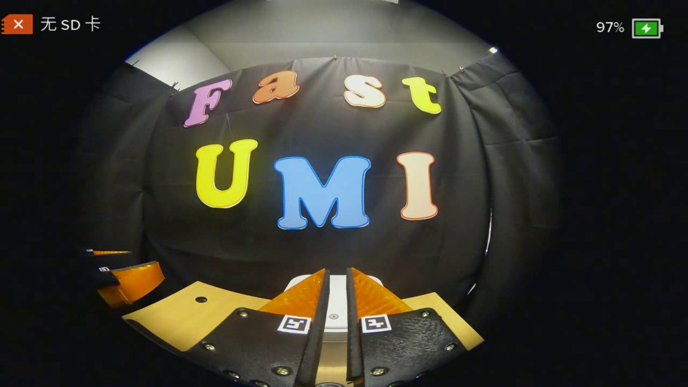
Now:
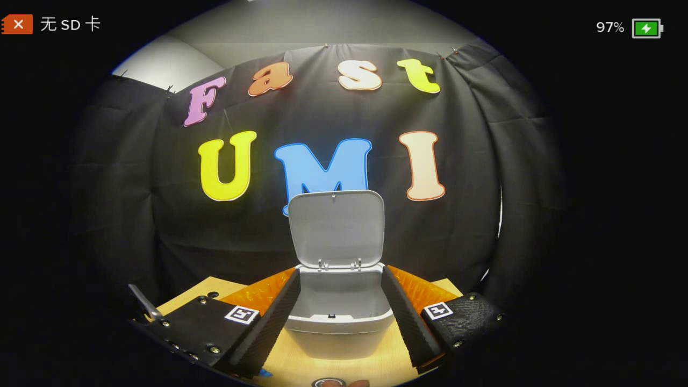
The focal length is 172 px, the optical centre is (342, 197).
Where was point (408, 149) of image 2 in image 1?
[405, 170]
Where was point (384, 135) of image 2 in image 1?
[383, 154]
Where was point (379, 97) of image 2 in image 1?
[382, 115]
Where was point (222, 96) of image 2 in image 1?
[226, 100]
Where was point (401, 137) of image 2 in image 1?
[399, 157]
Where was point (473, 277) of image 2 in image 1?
[460, 290]
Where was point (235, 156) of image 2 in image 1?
[234, 164]
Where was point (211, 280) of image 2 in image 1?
[198, 285]
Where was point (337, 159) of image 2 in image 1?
[336, 175]
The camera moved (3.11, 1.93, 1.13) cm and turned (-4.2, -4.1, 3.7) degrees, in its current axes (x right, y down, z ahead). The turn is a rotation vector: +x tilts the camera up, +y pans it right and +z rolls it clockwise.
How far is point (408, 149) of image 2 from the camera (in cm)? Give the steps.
Same point in image 1: (405, 170)
Lens distortion: too large to triangulate
Depth by eye ≈ 58.9 cm
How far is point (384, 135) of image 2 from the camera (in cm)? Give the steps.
Same point in image 1: (383, 154)
Lens distortion: too large to triangulate
Depth by eye ≈ 58.6 cm
